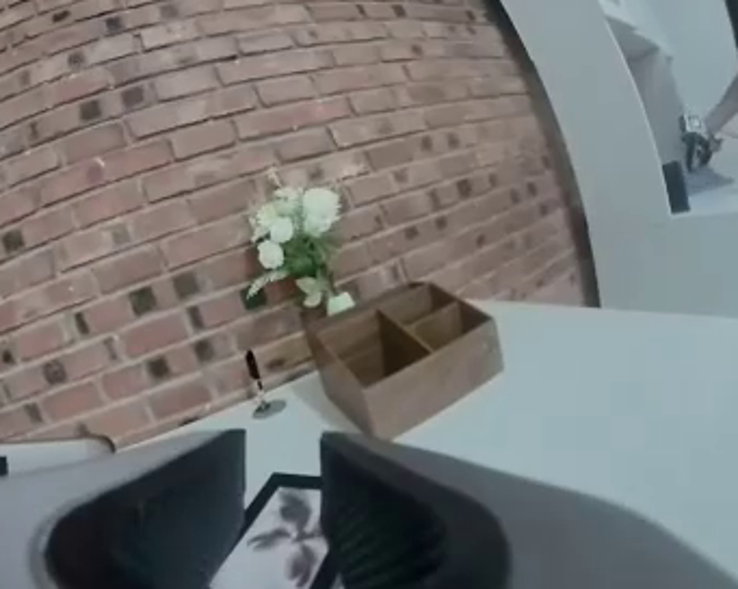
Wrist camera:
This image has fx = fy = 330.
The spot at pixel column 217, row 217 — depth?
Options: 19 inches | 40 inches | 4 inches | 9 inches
19 inches
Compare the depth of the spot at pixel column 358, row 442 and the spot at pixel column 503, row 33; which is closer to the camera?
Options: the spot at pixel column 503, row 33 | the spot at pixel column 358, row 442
the spot at pixel column 358, row 442
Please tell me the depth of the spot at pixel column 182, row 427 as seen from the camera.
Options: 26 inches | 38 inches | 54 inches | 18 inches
18 inches
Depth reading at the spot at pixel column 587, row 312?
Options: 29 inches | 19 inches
19 inches
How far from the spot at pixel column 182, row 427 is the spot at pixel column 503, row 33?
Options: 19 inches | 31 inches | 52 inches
52 inches
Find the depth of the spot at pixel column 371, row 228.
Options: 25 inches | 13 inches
25 inches
